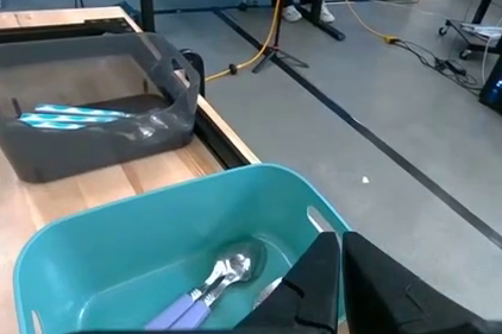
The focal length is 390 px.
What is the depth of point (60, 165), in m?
0.370
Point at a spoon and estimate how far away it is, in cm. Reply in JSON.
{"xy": [245, 263], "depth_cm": 33.1}
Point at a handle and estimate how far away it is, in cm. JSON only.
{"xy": [174, 312], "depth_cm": 29.0}
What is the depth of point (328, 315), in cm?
6.1
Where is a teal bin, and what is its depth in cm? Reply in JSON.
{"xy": [121, 257], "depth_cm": 29.2}
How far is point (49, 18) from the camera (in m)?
0.619
